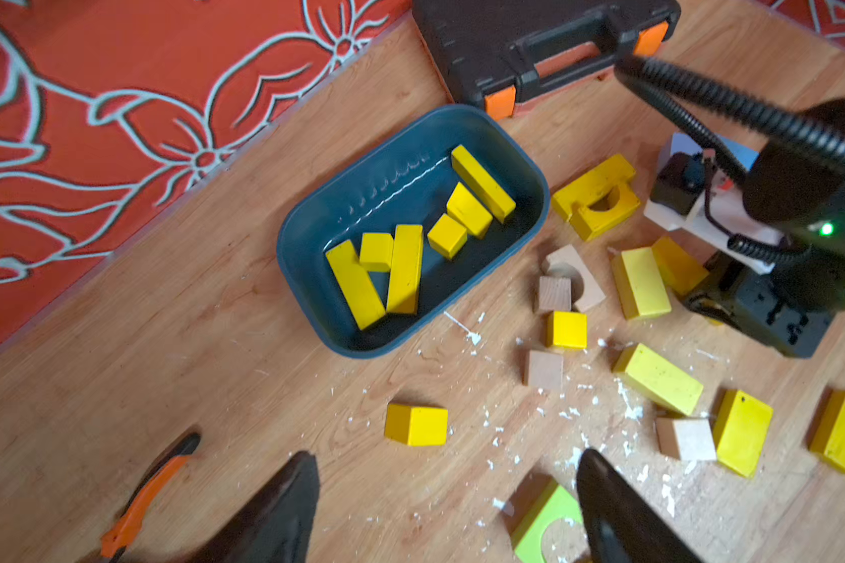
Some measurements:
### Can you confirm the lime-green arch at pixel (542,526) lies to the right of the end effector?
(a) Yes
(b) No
(a) Yes

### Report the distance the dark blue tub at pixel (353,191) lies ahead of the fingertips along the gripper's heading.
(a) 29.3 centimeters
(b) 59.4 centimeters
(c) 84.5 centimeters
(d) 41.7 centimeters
(a) 29.3 centimeters

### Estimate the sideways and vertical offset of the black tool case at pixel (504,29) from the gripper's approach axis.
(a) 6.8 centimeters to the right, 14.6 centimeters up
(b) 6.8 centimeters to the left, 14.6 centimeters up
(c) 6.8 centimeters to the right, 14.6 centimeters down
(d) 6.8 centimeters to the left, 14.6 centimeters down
(a) 6.8 centimeters to the right, 14.6 centimeters up

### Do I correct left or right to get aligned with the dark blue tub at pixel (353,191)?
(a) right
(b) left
(b) left

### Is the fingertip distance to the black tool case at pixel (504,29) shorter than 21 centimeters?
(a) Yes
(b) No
(b) No

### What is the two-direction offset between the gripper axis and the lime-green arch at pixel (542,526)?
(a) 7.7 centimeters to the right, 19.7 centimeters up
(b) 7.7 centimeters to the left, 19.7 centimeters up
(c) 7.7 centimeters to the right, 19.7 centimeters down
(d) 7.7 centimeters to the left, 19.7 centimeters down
(c) 7.7 centimeters to the right, 19.7 centimeters down

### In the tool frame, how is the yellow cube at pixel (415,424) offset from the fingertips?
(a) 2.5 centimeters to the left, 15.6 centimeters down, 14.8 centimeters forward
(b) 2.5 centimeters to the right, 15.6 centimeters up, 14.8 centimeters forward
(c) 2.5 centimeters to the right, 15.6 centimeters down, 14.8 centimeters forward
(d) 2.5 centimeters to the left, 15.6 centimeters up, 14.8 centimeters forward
(a) 2.5 centimeters to the left, 15.6 centimeters down, 14.8 centimeters forward

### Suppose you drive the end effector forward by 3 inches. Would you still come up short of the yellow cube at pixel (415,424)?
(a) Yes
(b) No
(a) Yes

